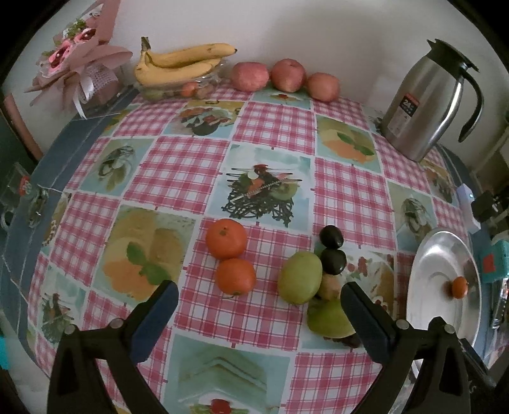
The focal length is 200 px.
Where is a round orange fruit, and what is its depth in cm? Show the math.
Position in the image: (226, 236)
Opposite edges: (205, 243), (246, 234)
Apparent size = √((246 - 205)² + (243 - 234)²) = 42 px
Physical size ≈ 3.9 cm
Depth = focal length · physical size / apparent size = 200 · 3.9 / 42 = 18.6 cm
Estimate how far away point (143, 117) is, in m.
0.292
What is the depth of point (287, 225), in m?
0.217
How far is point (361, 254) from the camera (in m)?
0.207
